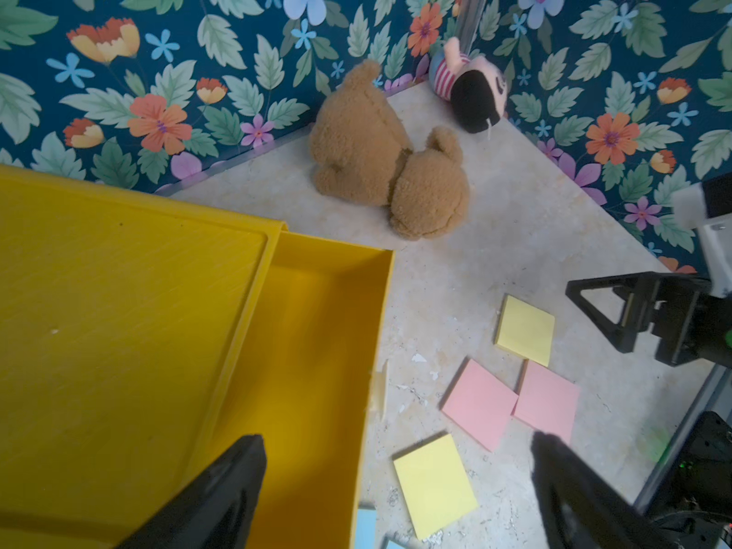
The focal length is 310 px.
the brown teddy bear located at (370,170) side relative to gripper (left/right) = left
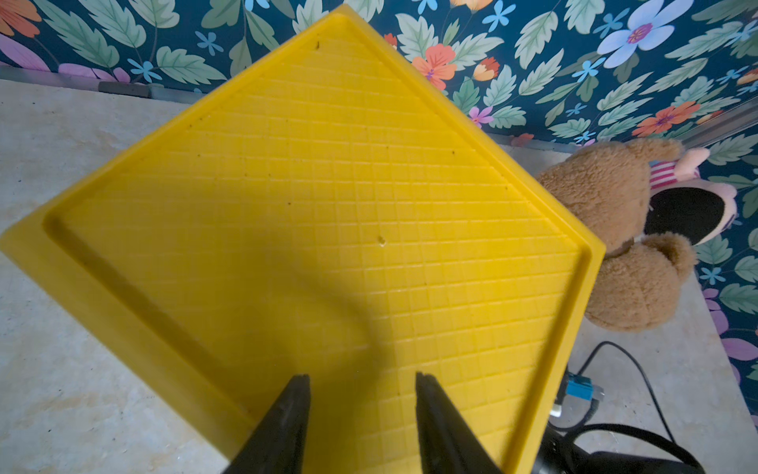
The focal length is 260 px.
the brown teddy bear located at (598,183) side relative to gripper (left/right) = right
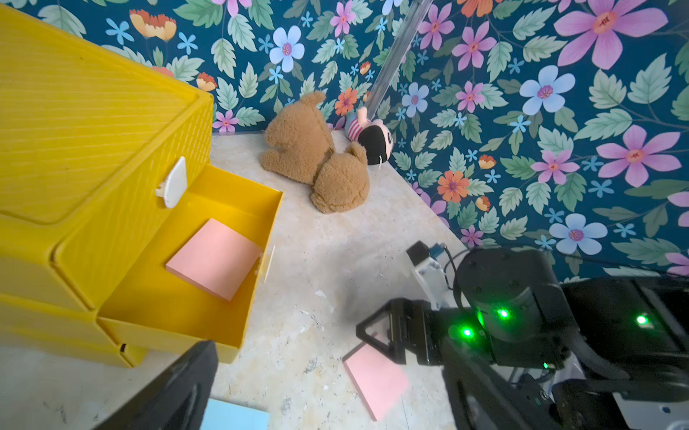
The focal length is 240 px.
the light blue sticky note located at (226,415) side relative to gripper (left/right) = left
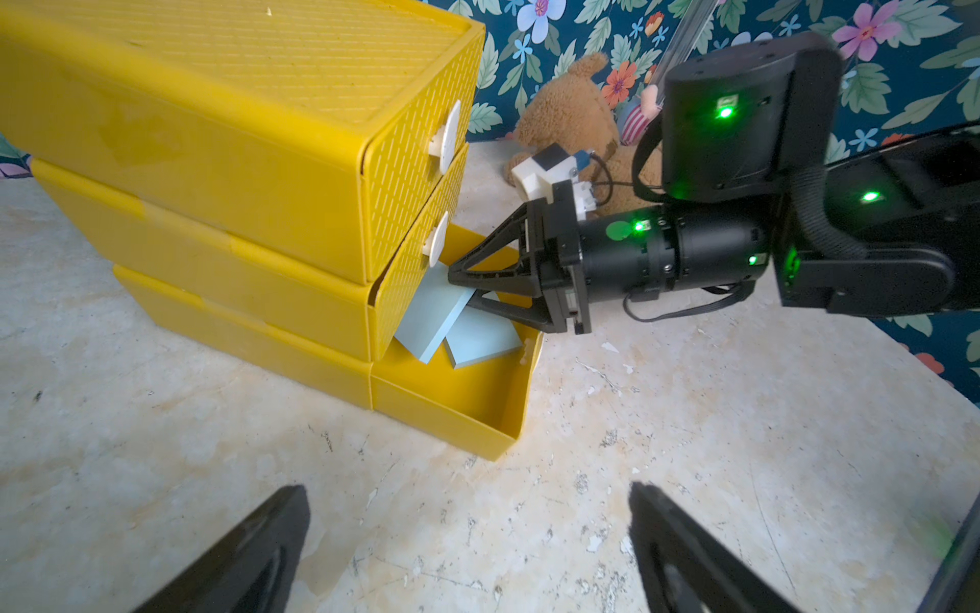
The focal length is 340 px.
the light blue sticky note located at (437,305) side relative to gripper (left/right) = left
